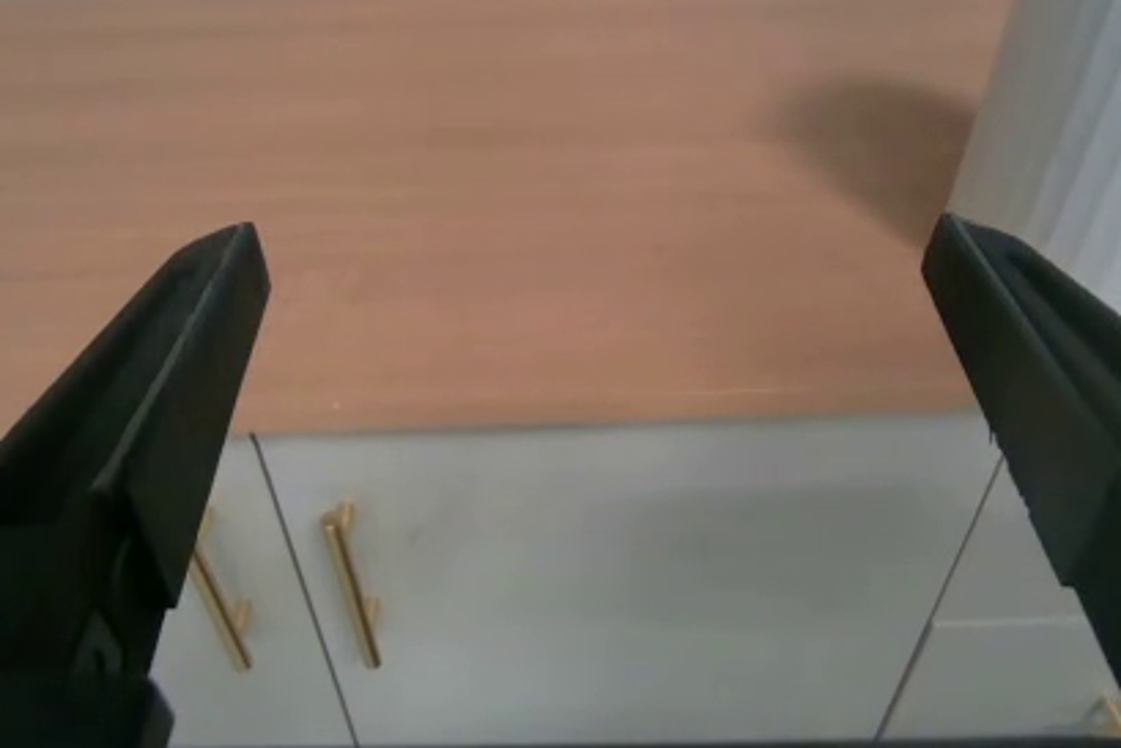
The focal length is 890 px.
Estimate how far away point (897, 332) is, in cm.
41.0
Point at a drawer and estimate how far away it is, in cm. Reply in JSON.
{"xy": [642, 582], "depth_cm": 49.9}
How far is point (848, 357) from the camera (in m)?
0.398
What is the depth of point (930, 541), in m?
0.475
